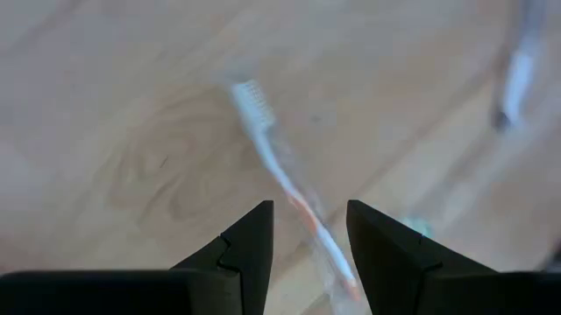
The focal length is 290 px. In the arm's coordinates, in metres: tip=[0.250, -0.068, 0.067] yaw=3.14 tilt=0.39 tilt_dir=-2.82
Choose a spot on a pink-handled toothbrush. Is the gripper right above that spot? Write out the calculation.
Pink-handled toothbrush: pixel (273, 157)
Going straight down, the gripper lands at: (257, 166)
Offset right in the picture ≈ 0.010 m
Offset up in the picture ≈ 0.005 m
Picture right, in the arm's axes = (cos(yaw), sin(yaw)) = (cos(3.14), sin(3.14)) = (-1.000, 0.002)
Picture up, in the arm's axes = (-sin(yaw), cos(yaw)) = (-0.002, -1.000)
Move = offset right * picture right + offset up * picture up = 0.010 * (-1.000, 0.002) + 0.005 * (-0.002, -1.000) = (-0.010, -0.005) m
Goal = tip + move = (0.250, -0.068) + (-0.010, -0.005) = (0.240, -0.073) m
Distance to move = sqrt((-0.010)^2 + (-0.005)^2) = 0.011 m
Lined up (within 0.02 m)? 0.011 < 0.02, so yes
